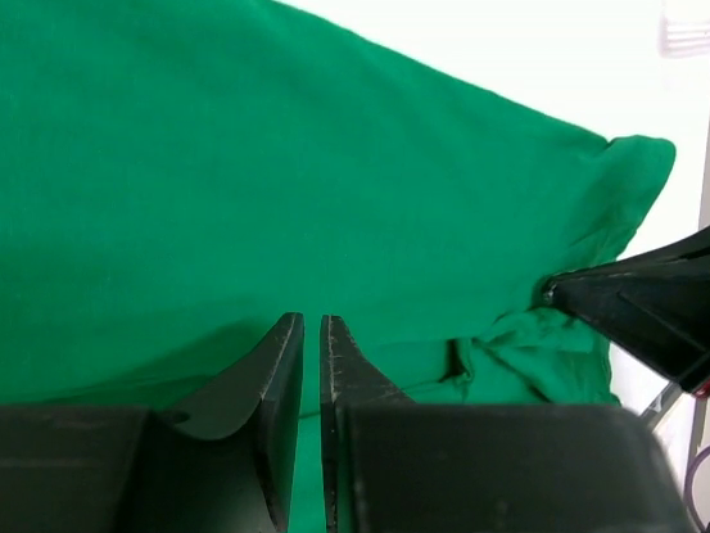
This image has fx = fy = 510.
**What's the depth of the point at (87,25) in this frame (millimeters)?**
It's 119 millimeters away.

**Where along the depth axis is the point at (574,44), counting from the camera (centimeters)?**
The camera is 31.1 centimeters from the point at (574,44).

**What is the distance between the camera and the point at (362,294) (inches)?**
Looks like 8.1 inches.

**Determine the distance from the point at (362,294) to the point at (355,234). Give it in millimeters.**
About 25 millimeters.

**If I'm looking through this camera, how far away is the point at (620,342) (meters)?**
I'd say 0.277 meters.

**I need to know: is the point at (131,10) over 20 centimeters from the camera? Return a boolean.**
False

